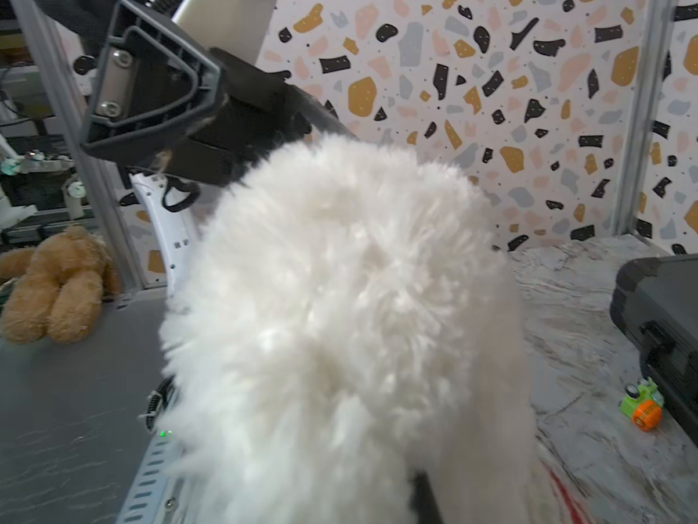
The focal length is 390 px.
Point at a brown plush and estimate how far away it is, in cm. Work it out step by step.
Location: (67, 270)
Edges: (36, 247), (74, 341)
Span in pixels = sqrt((74 - 36)^2 + (341 - 247)^2) = 101 px
Physical span ≈ 17.7 cm
Depth = focal length * physical span / span in pixels = 390 * 17.7 / 101 = 68.3 cm
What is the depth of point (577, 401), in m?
0.466
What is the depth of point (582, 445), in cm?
41.9
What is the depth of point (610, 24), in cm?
71.7
